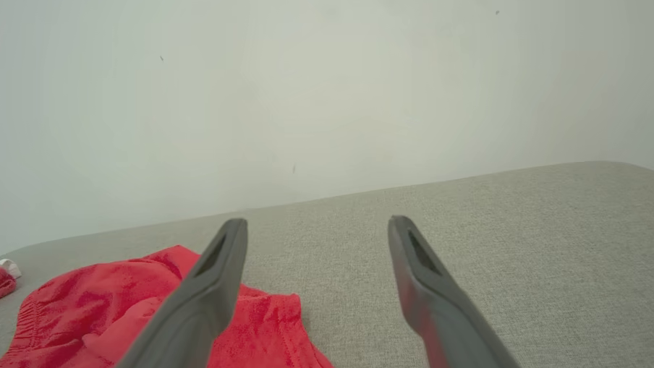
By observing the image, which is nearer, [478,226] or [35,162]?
[478,226]

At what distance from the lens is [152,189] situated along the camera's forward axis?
757 mm

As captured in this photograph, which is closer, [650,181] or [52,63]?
[650,181]

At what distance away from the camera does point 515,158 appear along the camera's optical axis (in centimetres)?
65.1

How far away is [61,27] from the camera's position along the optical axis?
0.667 metres

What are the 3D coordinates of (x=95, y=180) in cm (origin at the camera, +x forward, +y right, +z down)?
(76.7, -50.0, -0.7)

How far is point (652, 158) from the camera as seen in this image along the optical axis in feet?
2.033

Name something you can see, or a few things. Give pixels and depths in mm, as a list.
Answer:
- shorts [273, 357]: 230 mm

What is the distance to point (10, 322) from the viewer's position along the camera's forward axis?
360 mm

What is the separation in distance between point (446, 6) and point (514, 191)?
1.108 feet

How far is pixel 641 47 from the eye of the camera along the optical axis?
1.869ft

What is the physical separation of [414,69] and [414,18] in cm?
7.8

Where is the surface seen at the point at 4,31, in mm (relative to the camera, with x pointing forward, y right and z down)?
(680, -610, -290)

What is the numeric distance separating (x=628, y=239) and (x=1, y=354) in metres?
0.586

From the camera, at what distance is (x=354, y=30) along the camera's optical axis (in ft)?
2.021

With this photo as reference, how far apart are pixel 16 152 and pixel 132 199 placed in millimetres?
271

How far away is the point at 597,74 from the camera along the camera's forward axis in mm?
591
